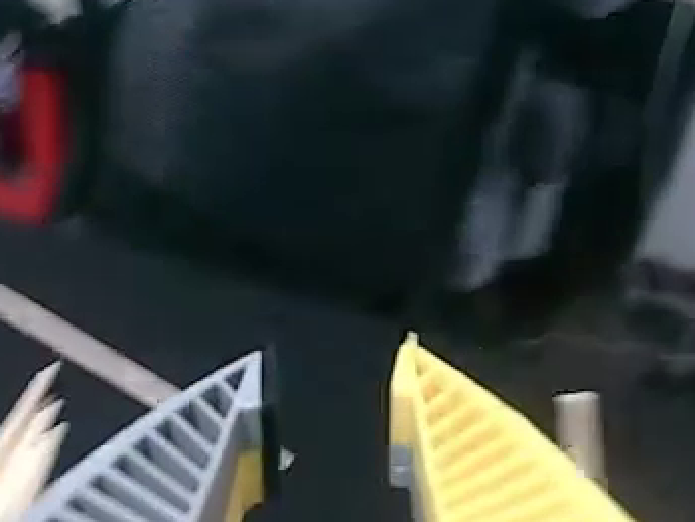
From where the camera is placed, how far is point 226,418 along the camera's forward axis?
113 millimetres

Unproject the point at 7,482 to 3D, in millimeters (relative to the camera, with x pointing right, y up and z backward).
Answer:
(-142, -92, -386)

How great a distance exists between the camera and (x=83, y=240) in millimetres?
510

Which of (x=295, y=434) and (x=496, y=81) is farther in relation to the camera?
(x=496, y=81)

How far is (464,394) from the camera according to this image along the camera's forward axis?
0.116 metres

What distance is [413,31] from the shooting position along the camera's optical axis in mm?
734

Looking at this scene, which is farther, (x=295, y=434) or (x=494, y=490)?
(x=295, y=434)

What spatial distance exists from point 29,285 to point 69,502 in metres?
0.404

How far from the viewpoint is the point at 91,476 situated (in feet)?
0.327

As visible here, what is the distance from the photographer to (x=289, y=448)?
427 mm

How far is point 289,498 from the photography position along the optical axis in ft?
1.331

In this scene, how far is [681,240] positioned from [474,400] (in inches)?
67.44

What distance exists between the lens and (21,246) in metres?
0.497

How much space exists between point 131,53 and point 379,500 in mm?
549

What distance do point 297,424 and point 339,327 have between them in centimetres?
7.2

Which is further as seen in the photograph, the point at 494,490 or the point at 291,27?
the point at 291,27

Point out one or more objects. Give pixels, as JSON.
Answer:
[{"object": "mesh chair", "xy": [291, 79]}]

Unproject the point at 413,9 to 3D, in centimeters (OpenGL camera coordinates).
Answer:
(5.3, 20.1, -72.3)
